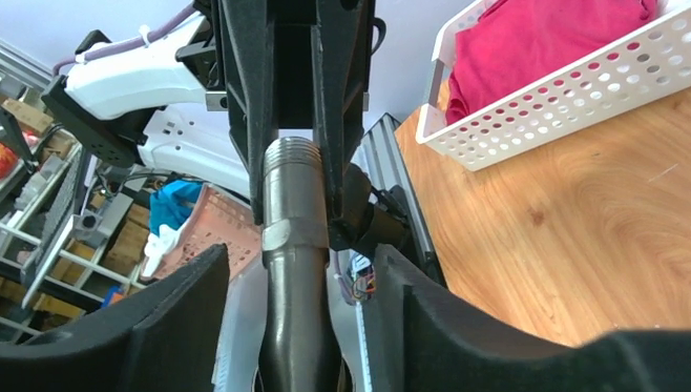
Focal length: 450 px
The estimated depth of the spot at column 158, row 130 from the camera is 47.9 cm.
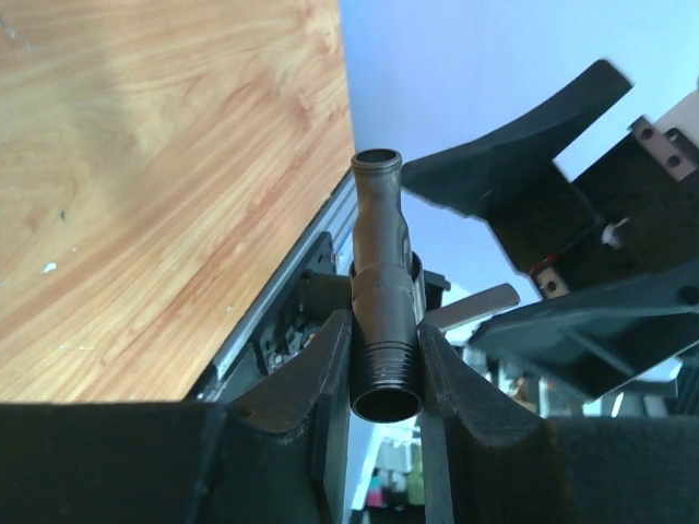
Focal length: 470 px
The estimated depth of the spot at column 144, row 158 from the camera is 28.6 cm.
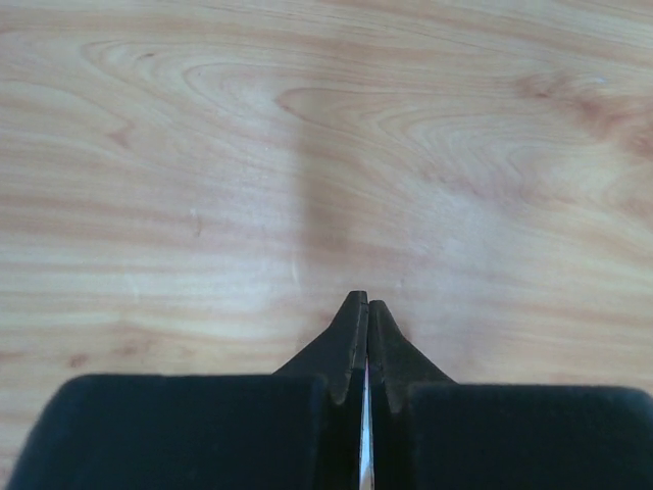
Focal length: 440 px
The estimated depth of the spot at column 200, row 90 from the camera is 15.1 cm.
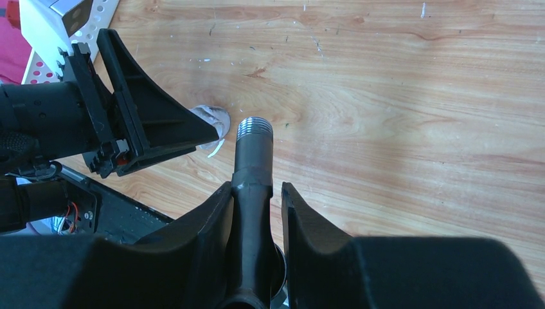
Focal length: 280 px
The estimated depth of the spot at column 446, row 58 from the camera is 21.6 cm.
